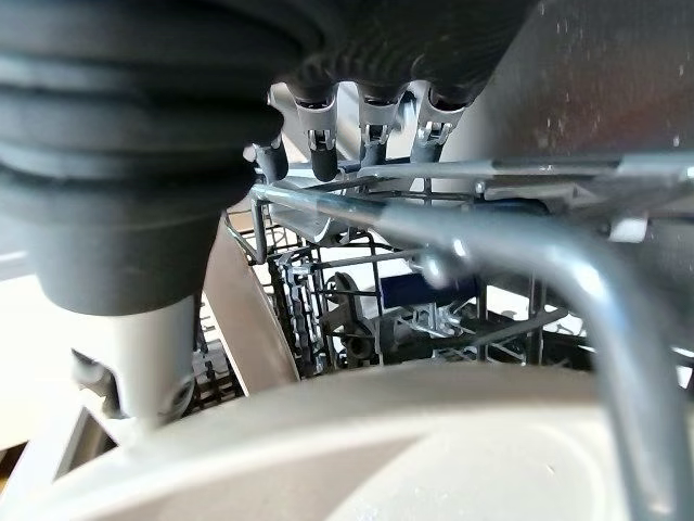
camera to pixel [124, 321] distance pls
71 millimeters
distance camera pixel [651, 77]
132 millimeters
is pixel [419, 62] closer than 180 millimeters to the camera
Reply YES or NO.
YES
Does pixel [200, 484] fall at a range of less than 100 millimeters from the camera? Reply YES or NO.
YES
